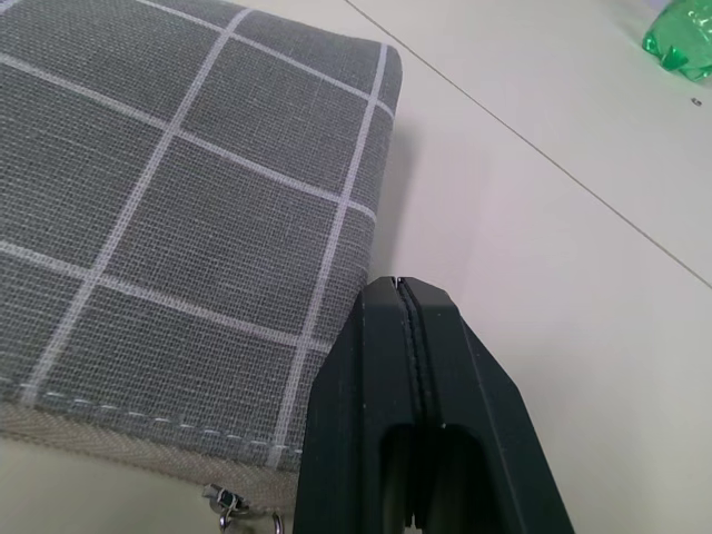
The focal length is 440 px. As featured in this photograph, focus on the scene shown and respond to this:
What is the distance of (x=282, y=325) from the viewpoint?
0.291 ft

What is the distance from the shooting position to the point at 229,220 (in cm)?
9.5

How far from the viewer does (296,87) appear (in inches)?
4.82

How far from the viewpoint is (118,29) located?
108 millimetres

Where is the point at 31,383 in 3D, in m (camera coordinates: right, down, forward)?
(-0.051, 0.019, 0.070)

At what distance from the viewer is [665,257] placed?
0.19m

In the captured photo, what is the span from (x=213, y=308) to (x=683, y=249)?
21.5cm

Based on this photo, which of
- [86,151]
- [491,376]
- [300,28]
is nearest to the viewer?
[491,376]

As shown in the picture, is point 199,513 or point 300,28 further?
point 300,28

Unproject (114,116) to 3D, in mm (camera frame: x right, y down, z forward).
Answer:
(-53, -34, 97)

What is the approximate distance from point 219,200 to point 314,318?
33mm

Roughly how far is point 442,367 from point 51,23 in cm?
11.7

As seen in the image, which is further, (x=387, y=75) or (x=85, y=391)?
(x=387, y=75)

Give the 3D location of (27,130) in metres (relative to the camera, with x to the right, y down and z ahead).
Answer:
(-0.066, -0.028, 0.088)

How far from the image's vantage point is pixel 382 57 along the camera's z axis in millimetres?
145

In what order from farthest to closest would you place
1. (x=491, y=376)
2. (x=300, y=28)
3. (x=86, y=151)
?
(x=300, y=28)
(x=86, y=151)
(x=491, y=376)

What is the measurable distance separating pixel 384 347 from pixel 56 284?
58 mm

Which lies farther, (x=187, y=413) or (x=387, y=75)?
(x=387, y=75)

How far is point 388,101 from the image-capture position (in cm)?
13.9

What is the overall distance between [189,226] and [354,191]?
0.142 ft

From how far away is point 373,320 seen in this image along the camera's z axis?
0.239 ft

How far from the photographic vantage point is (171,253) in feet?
0.28

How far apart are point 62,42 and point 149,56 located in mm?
18
